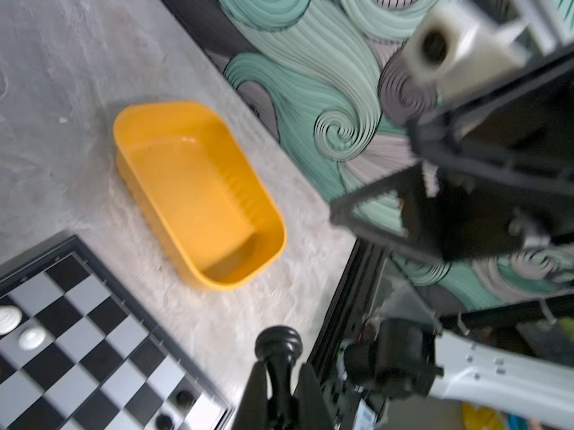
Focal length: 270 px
(1) Find the depth of point (164, 279). I need it in cm. A rough figure will do.
Solution: 33 centimeters, roughly.
(2) Find out if point (73, 280) is farther than 13 centimeters from the camera
Solution: yes
(3) Please report the distance between the lens and point (547, 240). I need it in cm. A rough figure will do.
Solution: Close to 13 centimeters.
(4) Estimate the camera's range to point (472, 354). I need it in cm. A rough figure will do.
Solution: That's 33 centimeters.
